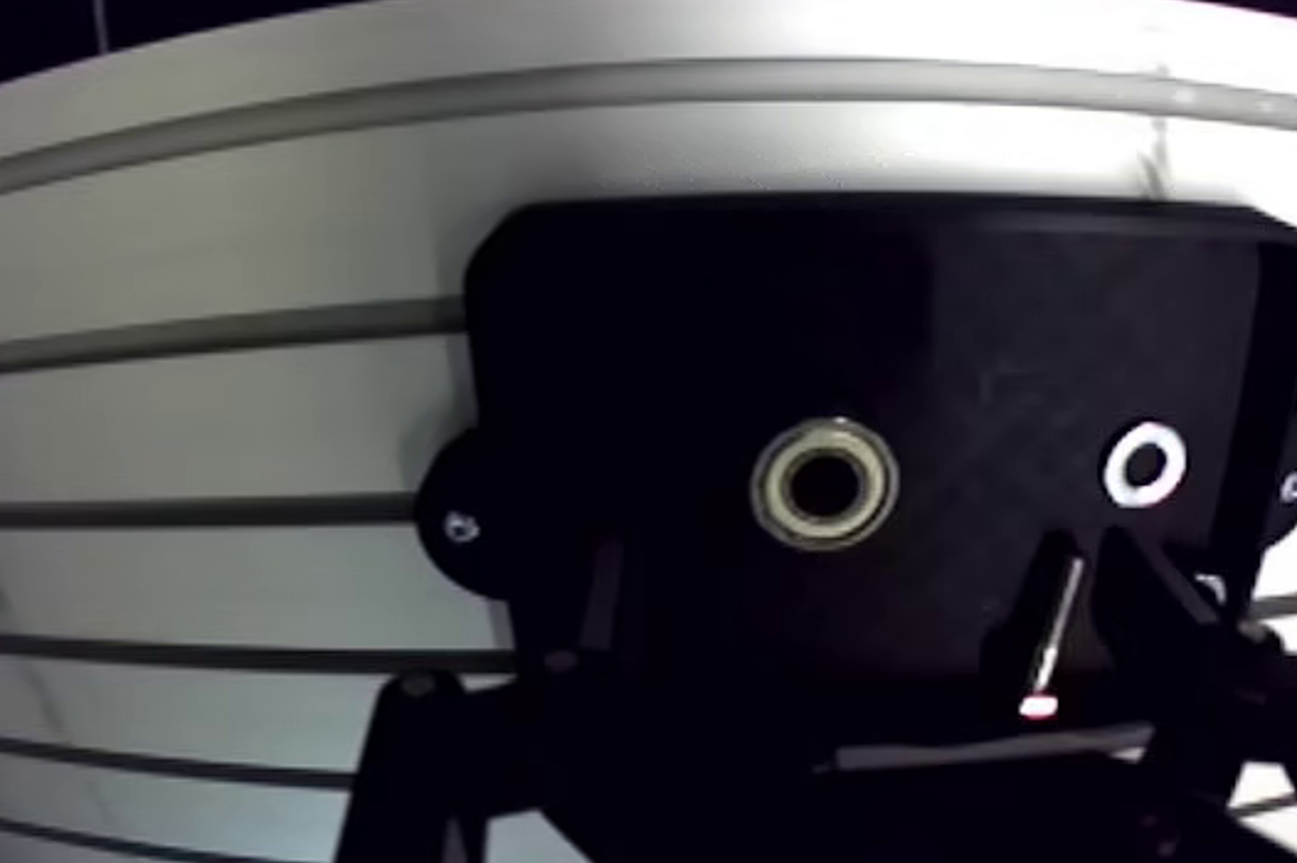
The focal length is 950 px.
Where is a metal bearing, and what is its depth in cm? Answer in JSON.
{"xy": [832, 442], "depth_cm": 21.0}
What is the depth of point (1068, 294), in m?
0.21
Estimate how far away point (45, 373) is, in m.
0.21
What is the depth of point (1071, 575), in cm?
23.1
